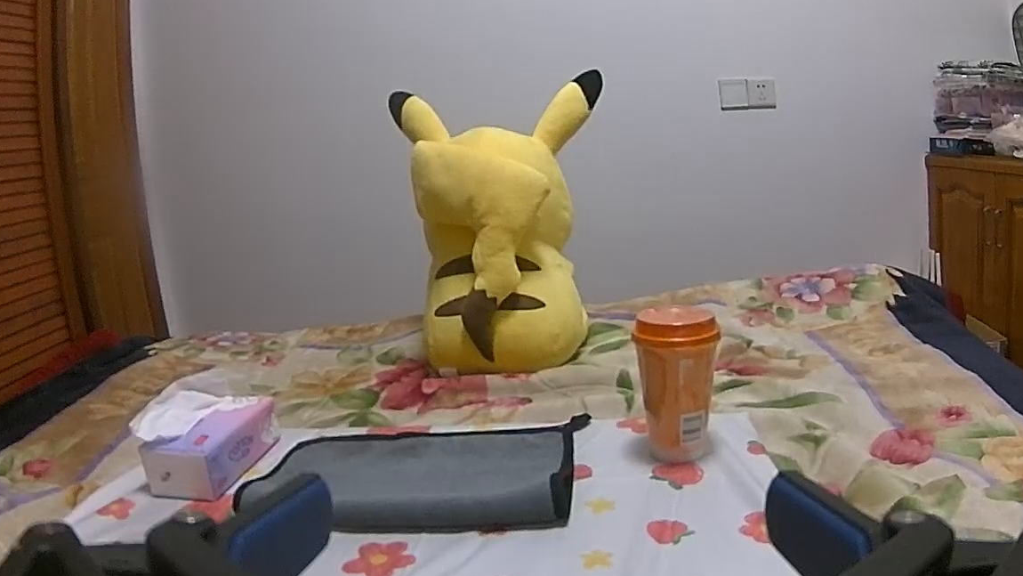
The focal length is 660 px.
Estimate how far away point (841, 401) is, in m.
0.71
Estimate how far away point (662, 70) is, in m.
1.78
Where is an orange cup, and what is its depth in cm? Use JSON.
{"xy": [674, 339], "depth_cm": 56.0}
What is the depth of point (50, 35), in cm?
85.3
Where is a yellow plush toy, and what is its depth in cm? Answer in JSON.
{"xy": [492, 195], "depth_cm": 85.7}
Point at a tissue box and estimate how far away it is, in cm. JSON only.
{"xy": [200, 464], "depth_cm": 55.3}
